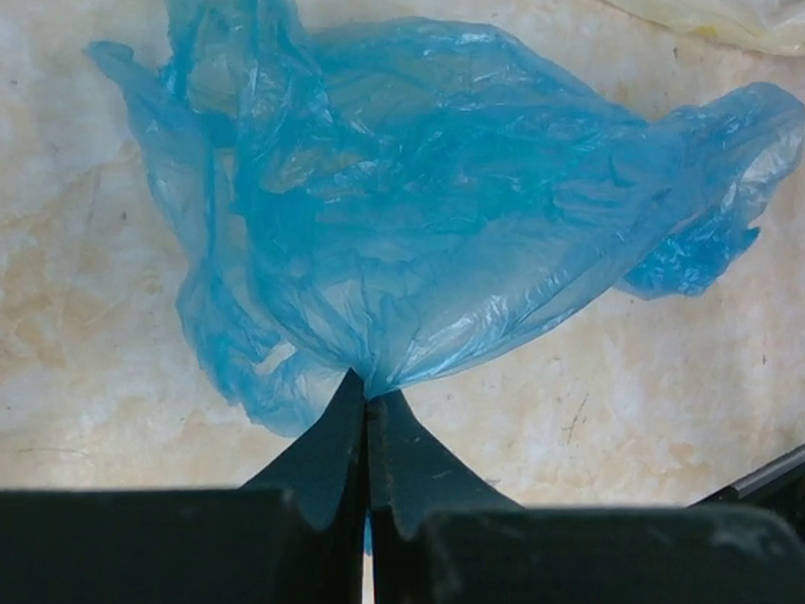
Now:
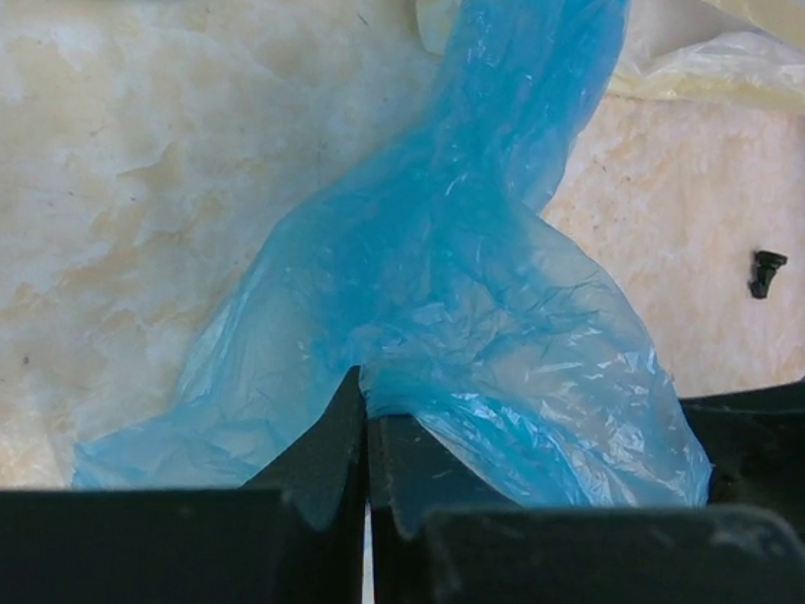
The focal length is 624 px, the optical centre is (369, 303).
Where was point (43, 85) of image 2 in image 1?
out of view
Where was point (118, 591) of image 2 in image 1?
on the gripper
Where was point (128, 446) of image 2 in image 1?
[211, 318]
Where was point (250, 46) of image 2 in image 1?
out of view
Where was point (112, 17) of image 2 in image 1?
out of view
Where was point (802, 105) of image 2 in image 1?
out of view
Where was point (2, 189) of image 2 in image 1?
[119, 43]
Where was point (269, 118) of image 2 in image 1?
[378, 14]
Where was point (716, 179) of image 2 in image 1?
out of view
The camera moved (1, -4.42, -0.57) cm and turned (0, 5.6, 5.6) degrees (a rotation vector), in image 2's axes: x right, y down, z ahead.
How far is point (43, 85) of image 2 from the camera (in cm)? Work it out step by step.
Match in image 1: out of view, so can't triangulate
Estimated depth ≈ 22.8 cm
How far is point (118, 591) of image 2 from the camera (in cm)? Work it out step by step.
Match in image 1: it moves with the camera, so can't triangulate
Estimated depth ≈ 3.0 cm
